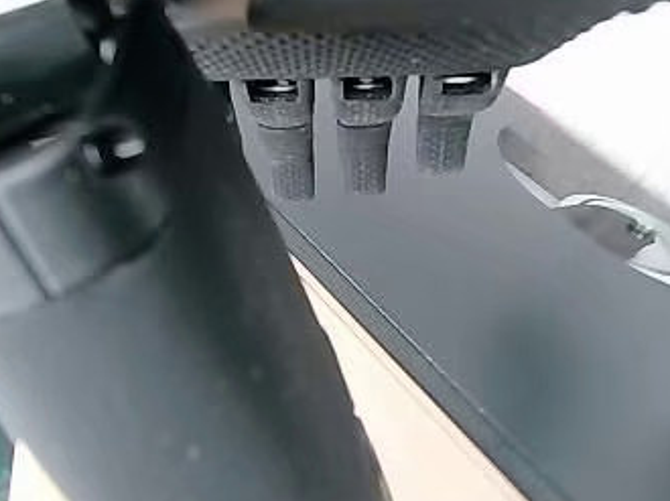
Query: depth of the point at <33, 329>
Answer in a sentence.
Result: By my estimate, the point at <33, 329> is 5.8 centimeters from the camera.
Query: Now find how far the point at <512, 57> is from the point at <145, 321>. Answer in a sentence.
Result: The Euclidean distance from the point at <145, 321> to the point at <512, 57> measures 6.0 centimeters.
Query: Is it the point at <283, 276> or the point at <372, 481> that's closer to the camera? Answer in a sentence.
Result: Between the point at <283, 276> and the point at <372, 481>, the lens is nearest to the point at <283, 276>.
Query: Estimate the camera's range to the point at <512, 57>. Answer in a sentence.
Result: Measured from the camera, the point at <512, 57> is 8.6 centimeters away.
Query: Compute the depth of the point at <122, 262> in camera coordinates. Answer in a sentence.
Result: The distance between the lens and the point at <122, 262> is 5.7 centimeters.
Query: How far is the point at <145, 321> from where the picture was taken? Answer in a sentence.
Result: Relative to the camera, the point at <145, 321> sits at a depth of 6.1 centimeters.
